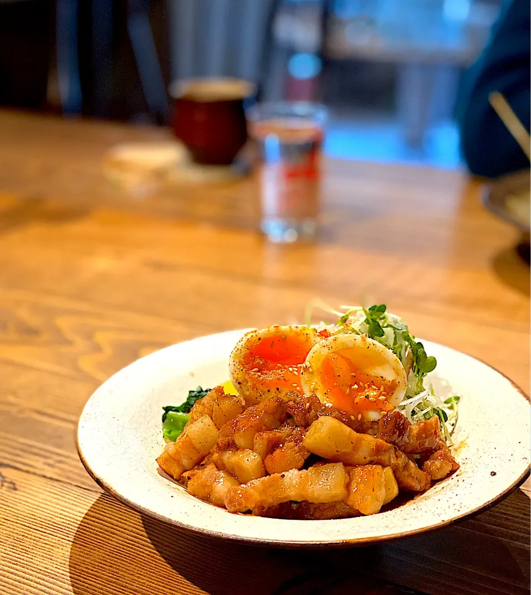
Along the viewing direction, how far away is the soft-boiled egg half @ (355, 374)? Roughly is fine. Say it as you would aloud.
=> Twenty-two inches
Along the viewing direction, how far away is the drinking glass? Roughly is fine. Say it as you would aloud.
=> Thirty-nine inches
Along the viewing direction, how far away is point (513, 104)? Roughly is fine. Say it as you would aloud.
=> Forty-eight inches
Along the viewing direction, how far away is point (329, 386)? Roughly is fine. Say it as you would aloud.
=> Twenty-one inches
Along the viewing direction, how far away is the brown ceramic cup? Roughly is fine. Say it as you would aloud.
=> Forty-six inches
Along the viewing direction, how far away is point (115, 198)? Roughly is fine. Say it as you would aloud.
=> Forty-five inches
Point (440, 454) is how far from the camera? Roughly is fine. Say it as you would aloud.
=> Twenty-one inches
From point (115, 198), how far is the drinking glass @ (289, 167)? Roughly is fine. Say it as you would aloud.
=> Nine inches
